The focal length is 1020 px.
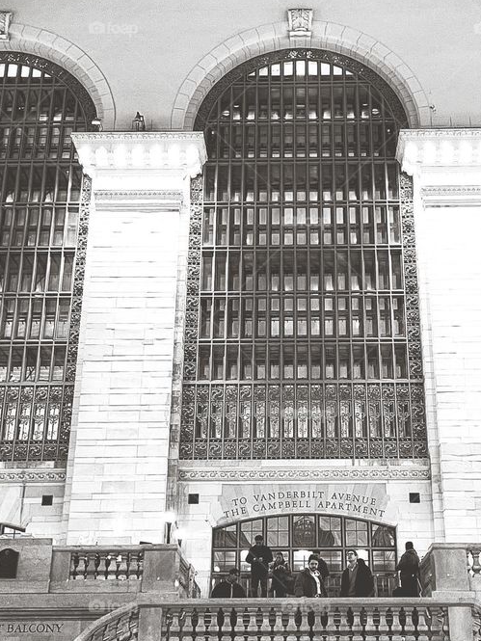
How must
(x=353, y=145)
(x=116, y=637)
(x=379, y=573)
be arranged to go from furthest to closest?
(x=353, y=145) > (x=379, y=573) > (x=116, y=637)

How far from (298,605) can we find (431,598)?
1.74m

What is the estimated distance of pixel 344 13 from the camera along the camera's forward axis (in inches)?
934

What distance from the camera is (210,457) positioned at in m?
20.0

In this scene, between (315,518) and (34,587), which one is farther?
(315,518)

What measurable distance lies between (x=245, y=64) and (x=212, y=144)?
7.14ft

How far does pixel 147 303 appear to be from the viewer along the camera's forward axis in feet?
68.7

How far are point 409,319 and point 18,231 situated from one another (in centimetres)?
858

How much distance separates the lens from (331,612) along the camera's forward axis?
12.4 metres

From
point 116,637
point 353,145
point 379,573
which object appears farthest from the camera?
point 353,145

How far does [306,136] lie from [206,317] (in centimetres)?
489

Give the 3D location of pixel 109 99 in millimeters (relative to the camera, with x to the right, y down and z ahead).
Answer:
(-2895, -4884, 23069)

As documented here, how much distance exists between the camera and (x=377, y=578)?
61.7ft

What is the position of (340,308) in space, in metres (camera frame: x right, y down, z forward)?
(2.11, -0.24, 21.48)

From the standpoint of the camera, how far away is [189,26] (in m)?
23.7

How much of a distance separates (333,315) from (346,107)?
17.1 feet

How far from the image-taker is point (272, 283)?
21.8 m

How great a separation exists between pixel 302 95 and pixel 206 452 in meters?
8.77

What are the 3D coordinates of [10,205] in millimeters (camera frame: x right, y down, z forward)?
(-4998, -2483, 22639)

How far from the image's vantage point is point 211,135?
23299mm

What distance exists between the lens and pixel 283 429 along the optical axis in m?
20.2

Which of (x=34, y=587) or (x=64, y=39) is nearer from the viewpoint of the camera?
(x=34, y=587)

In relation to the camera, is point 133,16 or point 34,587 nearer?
point 34,587
